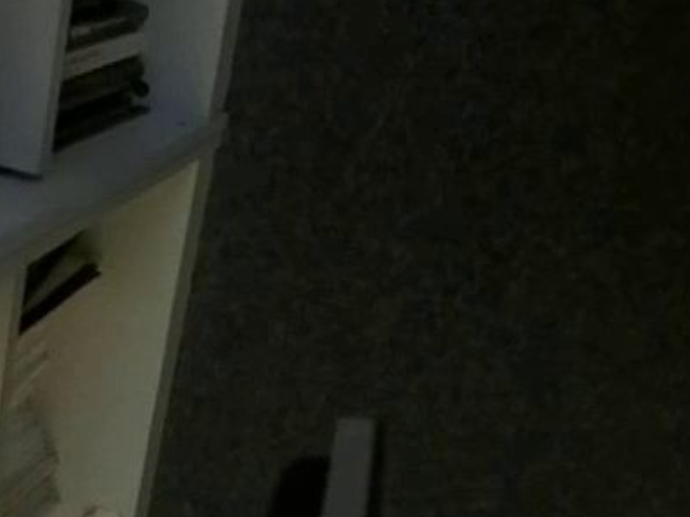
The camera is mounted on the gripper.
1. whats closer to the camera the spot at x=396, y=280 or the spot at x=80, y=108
The spot at x=80, y=108.
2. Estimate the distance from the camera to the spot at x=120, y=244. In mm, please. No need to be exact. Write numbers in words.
One thousand two hundred ten millimetres.
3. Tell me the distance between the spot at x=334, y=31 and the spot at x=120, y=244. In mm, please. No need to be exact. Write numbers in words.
Three hundred one millimetres.
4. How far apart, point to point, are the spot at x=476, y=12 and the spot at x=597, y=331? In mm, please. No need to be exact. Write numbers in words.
Three hundred forty-five millimetres.
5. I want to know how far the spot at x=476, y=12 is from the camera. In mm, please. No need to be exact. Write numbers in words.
One thousand one hundred sixty-five millimetres.
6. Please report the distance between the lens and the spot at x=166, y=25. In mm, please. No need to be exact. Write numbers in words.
One thousand one hundred eighty millimetres.
